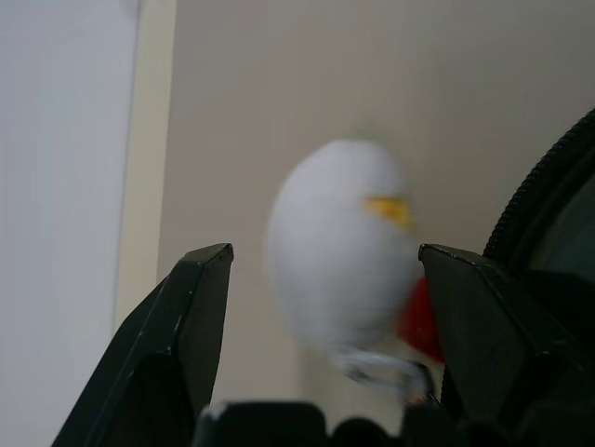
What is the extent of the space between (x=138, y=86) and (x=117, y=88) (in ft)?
0.081

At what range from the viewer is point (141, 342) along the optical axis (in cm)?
6.1

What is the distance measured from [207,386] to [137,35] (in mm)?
482

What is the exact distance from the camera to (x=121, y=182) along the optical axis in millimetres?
448

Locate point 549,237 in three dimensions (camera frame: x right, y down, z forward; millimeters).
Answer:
(60, 3, 86)

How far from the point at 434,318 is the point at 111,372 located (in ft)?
0.244

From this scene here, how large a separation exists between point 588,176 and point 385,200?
0.165 feet

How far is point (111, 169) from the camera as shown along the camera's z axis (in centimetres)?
44.5

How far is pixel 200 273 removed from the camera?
74 millimetres

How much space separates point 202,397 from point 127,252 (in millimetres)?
417

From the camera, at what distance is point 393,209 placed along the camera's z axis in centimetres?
11.2

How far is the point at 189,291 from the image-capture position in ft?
0.227

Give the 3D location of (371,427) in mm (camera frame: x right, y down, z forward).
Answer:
(12, 32, 57)

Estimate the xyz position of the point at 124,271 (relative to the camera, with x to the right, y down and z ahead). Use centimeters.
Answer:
(-21.2, 5.7, 44.8)

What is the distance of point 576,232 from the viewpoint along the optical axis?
0.277ft

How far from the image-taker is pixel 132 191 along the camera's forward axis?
445 millimetres

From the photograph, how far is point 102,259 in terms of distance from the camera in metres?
0.451
